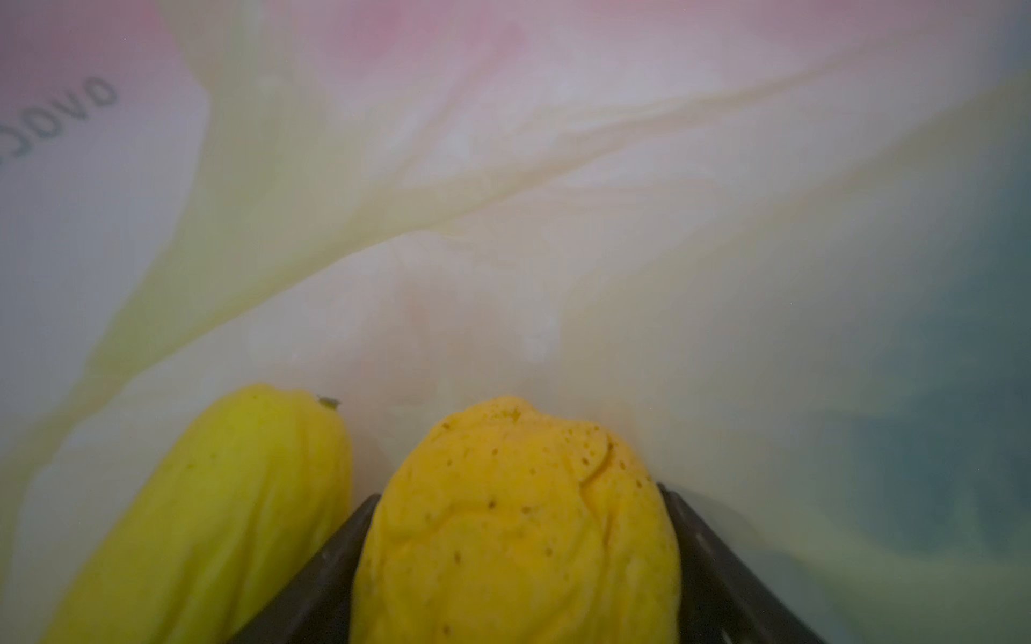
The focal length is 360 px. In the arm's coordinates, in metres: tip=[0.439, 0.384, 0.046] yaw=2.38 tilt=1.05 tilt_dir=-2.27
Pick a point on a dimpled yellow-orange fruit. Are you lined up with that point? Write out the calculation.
Dimpled yellow-orange fruit: at (518, 546)
Spot straight below the gripper: (515, 515)
Error right in the image ≈ 0.004 m
Error up in the image ≈ -0.007 m
Image right, in the arm's axes = (cos(yaw), sin(yaw)) = (cos(2.38), sin(2.38)) = (-0.724, 0.690)
Image up, in the arm's axes = (-sin(yaw), cos(yaw)) = (-0.690, -0.724)
Move = error right · image right + error up · image up = 0.004 · (-0.724, 0.690) + (-0.007) · (-0.690, -0.724) = (0.002, 0.008) m
Target = tip + move = (0.439, 0.384) + (0.002, 0.008) = (0.441, 0.392) m
Distance to move = √(0.002² + 0.008²) = 0.008 m
Lined up (within 0.02 m)? 0.008 < 0.02, so yes
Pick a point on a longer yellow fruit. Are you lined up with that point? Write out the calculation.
Longer yellow fruit: at (223, 502)
Spot straight below the gripper: (515, 515)
Error right in the image ≈ -0.067 m
Error up in the image ≈ 0.002 m
Image right, in the arm's axes = (cos(yaw), sin(yaw)) = (cos(2.38), sin(2.38)) = (-0.724, 0.690)
Image up, in the arm's axes = (-sin(yaw), cos(yaw)) = (-0.690, -0.724)
Move = error right · image right + error up · image up = -0.067 · (-0.724, 0.690) + 0.002 · (-0.690, -0.724) = (0.047, -0.048) m
Target = tip + move = (0.439, 0.384) + (0.047, -0.048) = (0.486, 0.336) m
Distance to move = √(0.047² + (-0.048)²) = 0.067 m
Lined up (within 0.02 m)? 0.067 ≥ 0.02, so no
